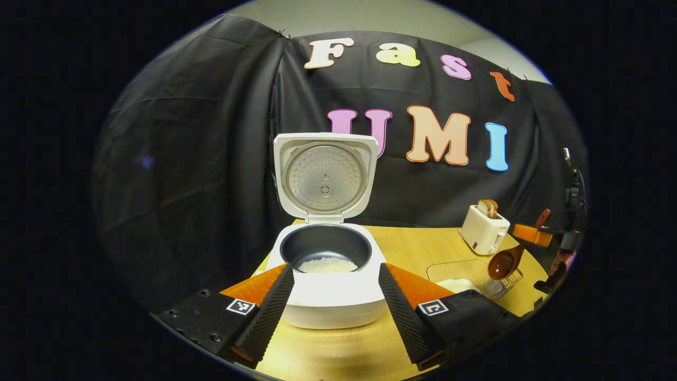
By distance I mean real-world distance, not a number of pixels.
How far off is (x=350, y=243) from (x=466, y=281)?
384mm

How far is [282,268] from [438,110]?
2.746 feet

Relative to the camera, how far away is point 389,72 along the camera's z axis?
57.0 cm

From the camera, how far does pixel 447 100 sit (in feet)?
1.787

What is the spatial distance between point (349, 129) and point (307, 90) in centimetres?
32.3

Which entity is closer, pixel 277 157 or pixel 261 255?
pixel 277 157

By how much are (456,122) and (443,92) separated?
0.175 meters

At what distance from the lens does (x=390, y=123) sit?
0.653 m

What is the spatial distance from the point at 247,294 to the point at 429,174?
30.97 inches

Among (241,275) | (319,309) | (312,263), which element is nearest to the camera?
(319,309)

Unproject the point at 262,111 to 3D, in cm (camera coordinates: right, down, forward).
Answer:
(-35.3, -43.3, 63.3)

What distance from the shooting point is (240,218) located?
67.0 centimetres

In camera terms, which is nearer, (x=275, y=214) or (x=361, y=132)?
(x=361, y=132)

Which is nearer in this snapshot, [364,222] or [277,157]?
[277,157]

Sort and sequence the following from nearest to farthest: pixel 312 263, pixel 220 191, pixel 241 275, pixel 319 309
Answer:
pixel 319 309
pixel 312 263
pixel 220 191
pixel 241 275

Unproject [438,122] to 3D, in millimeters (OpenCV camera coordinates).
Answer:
(441, -362, 593)

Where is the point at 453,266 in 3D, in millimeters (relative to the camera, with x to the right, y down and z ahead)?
(384, 277, 420)

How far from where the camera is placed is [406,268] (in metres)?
0.452

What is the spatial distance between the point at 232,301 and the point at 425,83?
934 mm

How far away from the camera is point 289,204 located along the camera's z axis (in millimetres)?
409

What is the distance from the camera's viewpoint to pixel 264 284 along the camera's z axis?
3.80 inches

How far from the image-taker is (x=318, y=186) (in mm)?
401

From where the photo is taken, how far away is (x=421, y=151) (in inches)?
25.94
